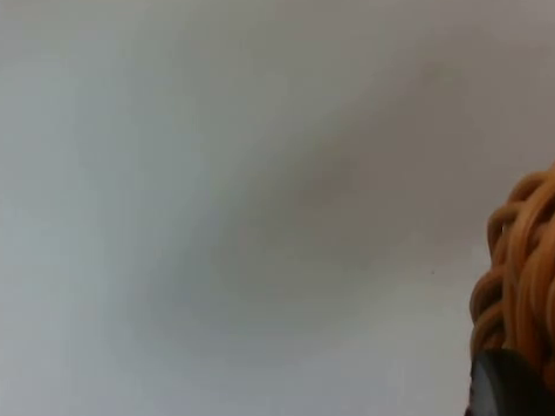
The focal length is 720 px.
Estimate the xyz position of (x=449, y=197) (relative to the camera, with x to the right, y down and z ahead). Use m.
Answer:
(0.066, -0.004, 0.277)

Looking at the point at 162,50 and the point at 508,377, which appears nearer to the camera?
the point at 508,377

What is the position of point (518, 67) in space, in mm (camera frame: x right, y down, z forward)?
(92, -54, 278)

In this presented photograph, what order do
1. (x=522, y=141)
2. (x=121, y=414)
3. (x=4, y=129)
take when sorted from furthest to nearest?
(x=522, y=141)
(x=121, y=414)
(x=4, y=129)

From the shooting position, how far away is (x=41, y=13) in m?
0.189

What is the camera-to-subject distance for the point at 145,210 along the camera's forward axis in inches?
8.54

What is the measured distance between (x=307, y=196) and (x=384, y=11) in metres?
0.067

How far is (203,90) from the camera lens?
217 mm

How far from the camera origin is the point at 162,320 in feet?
0.753

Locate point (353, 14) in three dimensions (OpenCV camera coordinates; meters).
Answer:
(0.025, -0.063, 0.236)

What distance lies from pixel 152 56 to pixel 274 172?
0.056 metres

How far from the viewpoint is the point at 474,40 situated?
264mm

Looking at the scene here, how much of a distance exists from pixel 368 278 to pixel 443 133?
0.061 meters

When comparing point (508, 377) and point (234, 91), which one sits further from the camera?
point (234, 91)

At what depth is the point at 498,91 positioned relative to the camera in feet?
0.907

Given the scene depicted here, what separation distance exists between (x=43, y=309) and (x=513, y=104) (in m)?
0.189

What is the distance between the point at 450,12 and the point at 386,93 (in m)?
0.037

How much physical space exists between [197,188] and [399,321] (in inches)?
4.15

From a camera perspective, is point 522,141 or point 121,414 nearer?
point 121,414

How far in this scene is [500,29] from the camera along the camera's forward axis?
26.9 centimetres

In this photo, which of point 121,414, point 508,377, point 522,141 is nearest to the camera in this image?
point 508,377

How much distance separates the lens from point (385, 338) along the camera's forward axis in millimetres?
280

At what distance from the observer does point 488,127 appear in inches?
10.96
